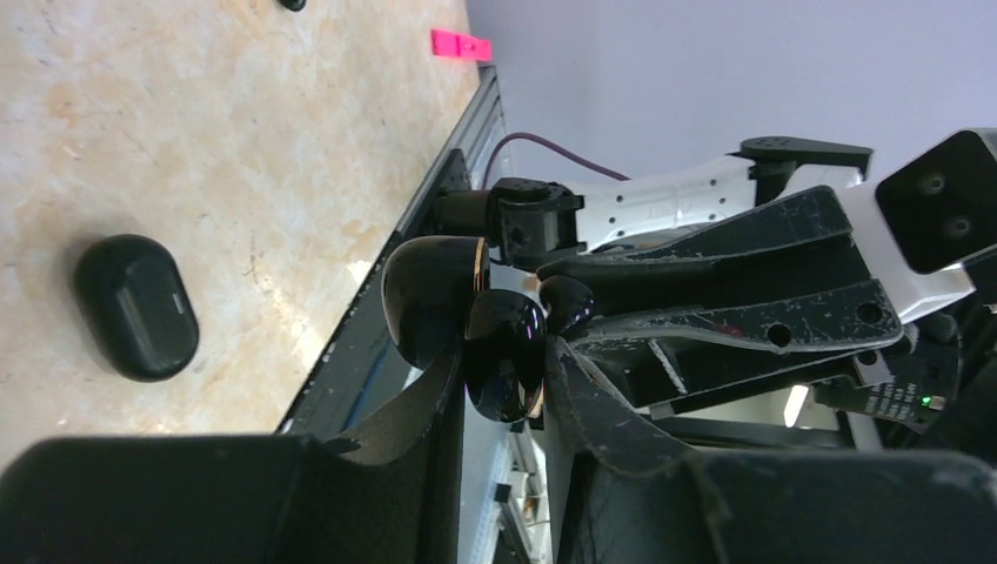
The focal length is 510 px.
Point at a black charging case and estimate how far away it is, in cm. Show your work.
Location: (136, 308)
Opposite edges: (110, 238), (164, 378)
Size in the image = sqrt((164 - 110)^2 + (378 - 238)^2) = 150 px
True size: about 6.3 cm
Depth = focal length * true size / size in the image = 510 * 6.3 / 150 = 21.4 cm
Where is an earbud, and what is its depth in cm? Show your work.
Location: (503, 357)
Opposite edges: (493, 420), (515, 292)
Size in the image = sqrt((515 - 493)^2 + (420 - 292)^2) = 130 px
True size: about 3.5 cm
Depth = focal length * true size / size in the image = 510 * 3.5 / 130 = 13.7 cm
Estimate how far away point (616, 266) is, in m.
0.17
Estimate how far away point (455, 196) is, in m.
0.53
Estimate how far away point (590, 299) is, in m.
0.15
